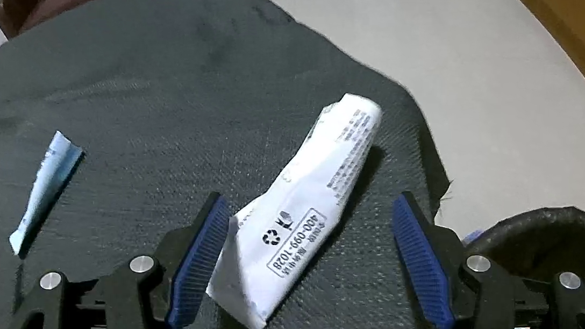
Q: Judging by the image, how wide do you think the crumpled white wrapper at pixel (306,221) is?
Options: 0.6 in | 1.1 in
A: 1.1 in
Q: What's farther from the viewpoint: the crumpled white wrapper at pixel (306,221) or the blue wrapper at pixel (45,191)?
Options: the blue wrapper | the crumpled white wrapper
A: the blue wrapper
